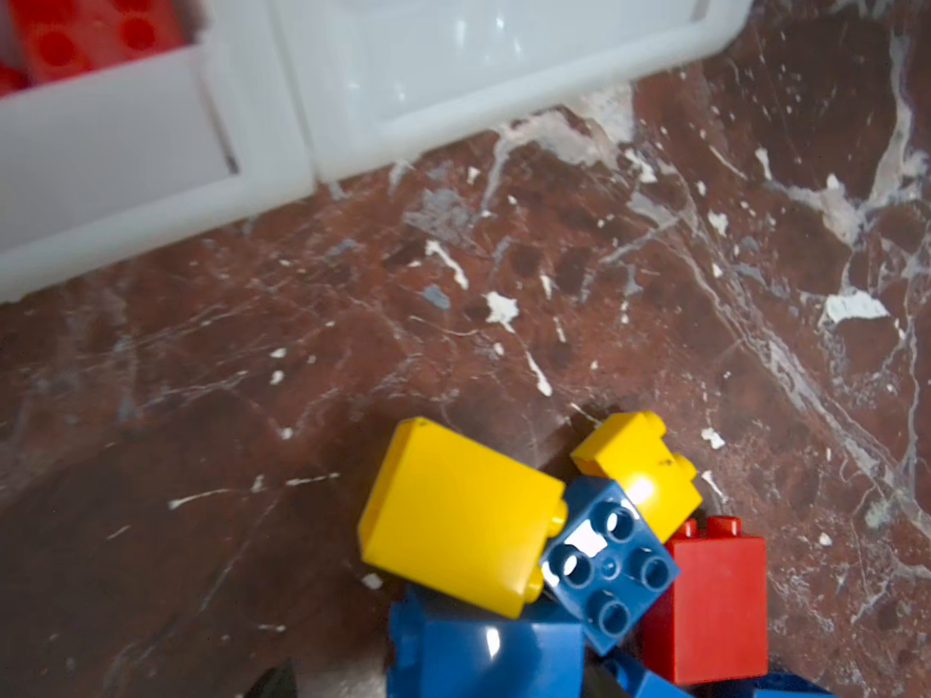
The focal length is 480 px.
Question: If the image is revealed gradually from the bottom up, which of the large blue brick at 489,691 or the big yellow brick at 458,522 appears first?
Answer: the large blue brick

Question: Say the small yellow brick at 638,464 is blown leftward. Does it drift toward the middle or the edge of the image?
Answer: the middle

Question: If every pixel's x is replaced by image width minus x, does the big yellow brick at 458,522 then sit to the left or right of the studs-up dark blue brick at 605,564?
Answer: right

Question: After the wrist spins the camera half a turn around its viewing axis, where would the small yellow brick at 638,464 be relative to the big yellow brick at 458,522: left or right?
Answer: left

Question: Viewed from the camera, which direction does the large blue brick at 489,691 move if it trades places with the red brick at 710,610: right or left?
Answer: right

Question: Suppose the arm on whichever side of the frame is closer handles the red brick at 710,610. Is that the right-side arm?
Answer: yes

